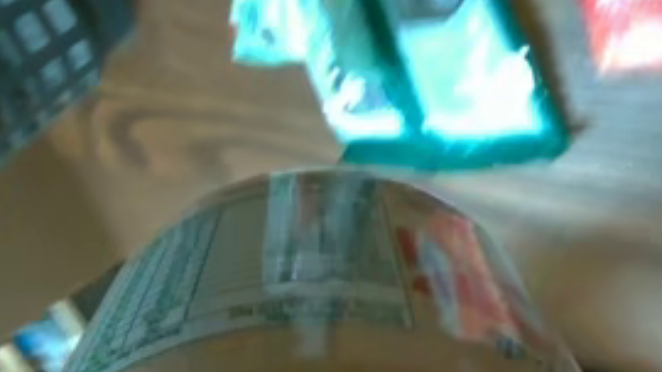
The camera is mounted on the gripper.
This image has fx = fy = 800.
(1) What distance separates the spot at (180, 55) from the camera? Reply in plain English.
Solution: From the lens, the spot at (180, 55) is about 21.0 inches away.
(2) Could you estimate how far the spot at (533, 194) is from the camera? Reply in plain English.
Solution: From where the picture was taken, the spot at (533, 194) is about 14.8 inches away.
(3) How far back is the spot at (87, 174) relative to the spot at (209, 165), as seen by the camera? Reply in plain English.
Solution: The difference in camera distance, the spot at (87, 174) minus the spot at (209, 165), is 8.9 inches.
(4) What's the camera's distance to the spot at (476, 72)? Reply in plain English.
Solution: The z-distance from the camera to the spot at (476, 72) is 13.2 inches.
